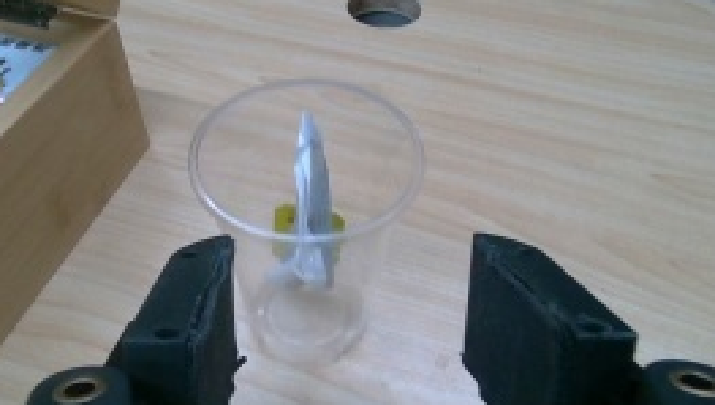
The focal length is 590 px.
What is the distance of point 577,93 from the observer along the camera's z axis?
359 millimetres

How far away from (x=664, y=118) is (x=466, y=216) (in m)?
0.142

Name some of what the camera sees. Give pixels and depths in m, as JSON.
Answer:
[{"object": "cup", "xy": [305, 308], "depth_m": 0.198}, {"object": "tea bag", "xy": [311, 197], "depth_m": 0.182}]

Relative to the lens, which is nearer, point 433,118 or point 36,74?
point 36,74

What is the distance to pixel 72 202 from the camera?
9.88 inches

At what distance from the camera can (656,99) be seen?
36.0cm

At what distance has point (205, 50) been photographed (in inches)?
14.50

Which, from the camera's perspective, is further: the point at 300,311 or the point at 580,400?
the point at 300,311

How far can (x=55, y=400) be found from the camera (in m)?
0.060

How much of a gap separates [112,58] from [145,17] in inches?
5.77

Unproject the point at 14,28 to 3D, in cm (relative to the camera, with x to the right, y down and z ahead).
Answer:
(-15.3, -7.8, 25.5)

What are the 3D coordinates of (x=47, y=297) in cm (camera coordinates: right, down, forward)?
(-13.4, 4.1, 24.3)

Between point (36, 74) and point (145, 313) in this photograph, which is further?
point (36, 74)

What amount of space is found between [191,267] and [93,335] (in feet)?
0.569

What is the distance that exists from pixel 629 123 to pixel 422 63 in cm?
12.1

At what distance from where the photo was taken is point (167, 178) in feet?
0.965

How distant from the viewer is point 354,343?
0.237 m

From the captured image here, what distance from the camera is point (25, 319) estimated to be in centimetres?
23.5
